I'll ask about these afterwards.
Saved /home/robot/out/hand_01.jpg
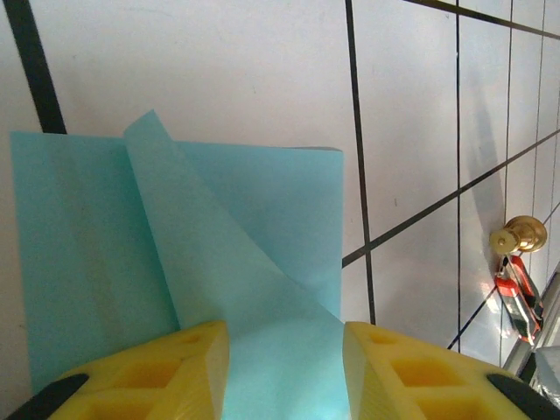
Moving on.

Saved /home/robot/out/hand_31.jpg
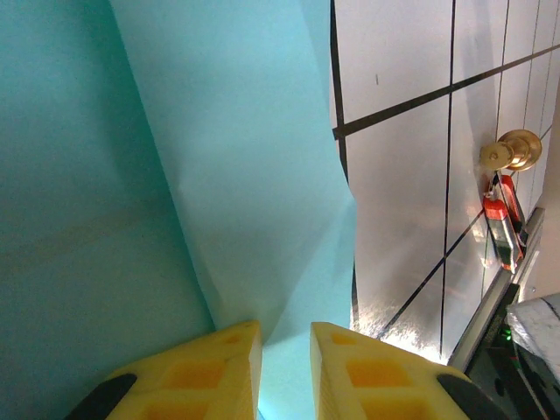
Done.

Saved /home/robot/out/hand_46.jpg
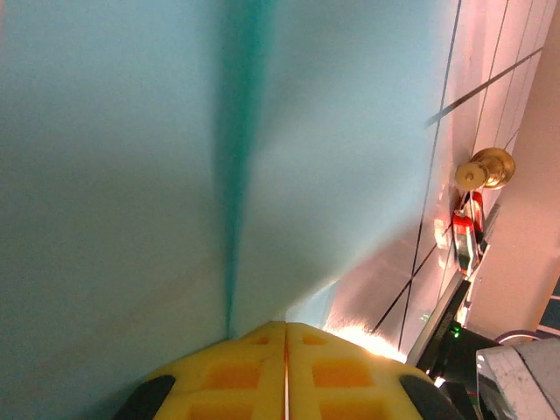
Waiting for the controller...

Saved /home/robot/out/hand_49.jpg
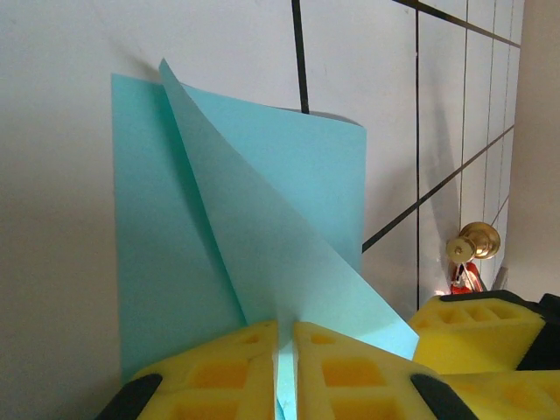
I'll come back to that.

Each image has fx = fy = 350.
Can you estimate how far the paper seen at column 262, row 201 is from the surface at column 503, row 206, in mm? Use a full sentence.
The distance of the surface at column 503, row 206 from the paper seen at column 262, row 201 is about 498 mm.
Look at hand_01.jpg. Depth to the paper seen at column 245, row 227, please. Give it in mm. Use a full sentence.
The camera sees the paper seen at column 245, row 227 at a depth of 100 mm.
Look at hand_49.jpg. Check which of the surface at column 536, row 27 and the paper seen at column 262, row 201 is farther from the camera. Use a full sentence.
Of the surface at column 536, row 27 and the paper seen at column 262, row 201, the one farther from the camera is the surface at column 536, row 27.
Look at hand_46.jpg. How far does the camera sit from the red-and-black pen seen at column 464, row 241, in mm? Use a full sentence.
In camera coordinates, the red-and-black pen seen at column 464, row 241 has a depth of 279 mm.
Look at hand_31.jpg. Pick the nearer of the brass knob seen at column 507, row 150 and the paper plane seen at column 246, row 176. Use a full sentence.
Comparing how far the brass knob seen at column 507, row 150 and the paper plane seen at column 246, row 176 are from the camera, the nearer is the paper plane.
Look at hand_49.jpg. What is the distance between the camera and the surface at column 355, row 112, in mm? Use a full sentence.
The camera's distance to the surface at column 355, row 112 comes out to 130 mm.
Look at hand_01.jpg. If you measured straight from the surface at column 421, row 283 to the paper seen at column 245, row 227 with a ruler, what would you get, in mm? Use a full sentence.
The 3D distance between the surface at column 421, row 283 and the paper seen at column 245, row 227 comes to 126 mm.
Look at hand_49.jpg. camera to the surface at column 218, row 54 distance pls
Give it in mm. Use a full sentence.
Relative to the camera, the surface at column 218, row 54 sits at a depth of 79 mm.
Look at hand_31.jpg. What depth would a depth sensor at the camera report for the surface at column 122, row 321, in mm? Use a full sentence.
The camera's distance to the surface at column 122, row 321 comes out to 69 mm.
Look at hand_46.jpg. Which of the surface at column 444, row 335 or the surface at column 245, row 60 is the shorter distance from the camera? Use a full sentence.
Depth-wise, of the surface at column 444, row 335 and the surface at column 245, row 60, the nearer is the surface at column 245, row 60.
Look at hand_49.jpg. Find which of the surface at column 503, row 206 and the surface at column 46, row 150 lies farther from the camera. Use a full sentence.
Measured from the camera, the farther of the surface at column 503, row 206 and the surface at column 46, row 150 is the surface at column 503, row 206.
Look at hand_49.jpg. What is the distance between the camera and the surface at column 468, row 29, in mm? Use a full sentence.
The surface at column 468, row 29 is at a depth of 244 mm.
